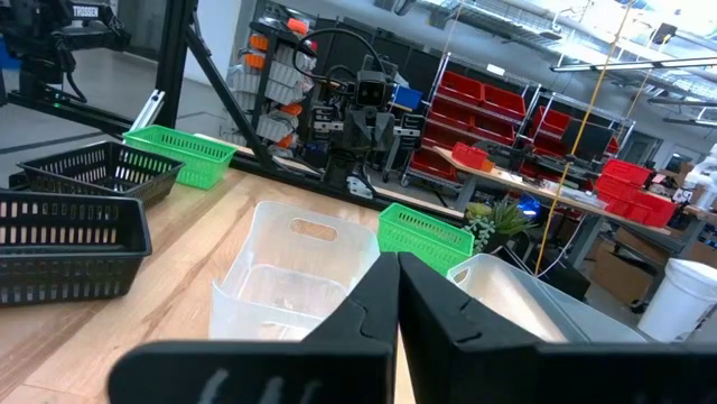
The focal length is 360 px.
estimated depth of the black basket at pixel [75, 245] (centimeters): 35
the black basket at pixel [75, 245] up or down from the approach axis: down
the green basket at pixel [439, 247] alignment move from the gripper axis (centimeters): 11 right, then 19 down
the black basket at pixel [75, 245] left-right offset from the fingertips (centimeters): 29 left
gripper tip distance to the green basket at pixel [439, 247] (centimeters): 43
